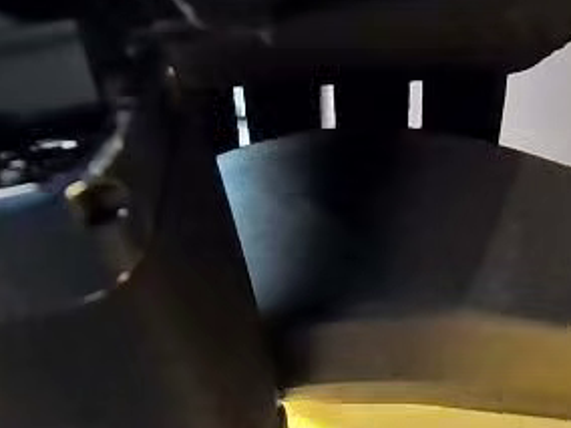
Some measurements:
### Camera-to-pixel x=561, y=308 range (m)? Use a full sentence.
From the viewpoint of this photo, pixel x=561, y=308 is 0.088 m away.

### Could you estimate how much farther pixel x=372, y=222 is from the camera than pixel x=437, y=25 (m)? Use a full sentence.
The additional distance from the camera to pixel x=372, y=222, beyond pixel x=437, y=25, is 0.025 m.

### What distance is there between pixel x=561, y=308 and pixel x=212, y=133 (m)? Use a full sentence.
The actual distance between pixel x=561, y=308 and pixel x=212, y=133 is close to 0.064 m.

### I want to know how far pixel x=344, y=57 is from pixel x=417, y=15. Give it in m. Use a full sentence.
The 3D distance between pixel x=344, y=57 and pixel x=417, y=15 comes to 0.011 m.

